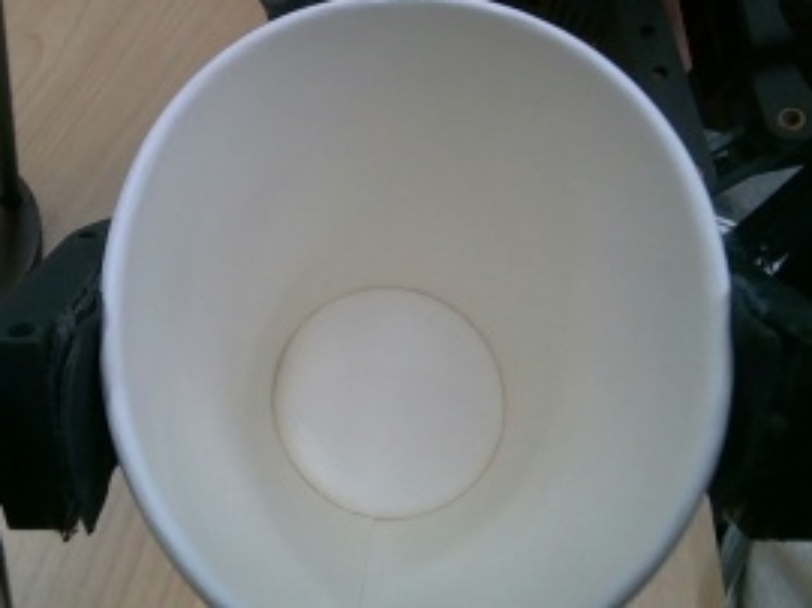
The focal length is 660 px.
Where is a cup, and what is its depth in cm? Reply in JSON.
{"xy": [398, 338], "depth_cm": 11.9}
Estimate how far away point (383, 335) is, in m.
0.12
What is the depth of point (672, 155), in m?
0.07
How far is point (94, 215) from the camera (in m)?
0.28
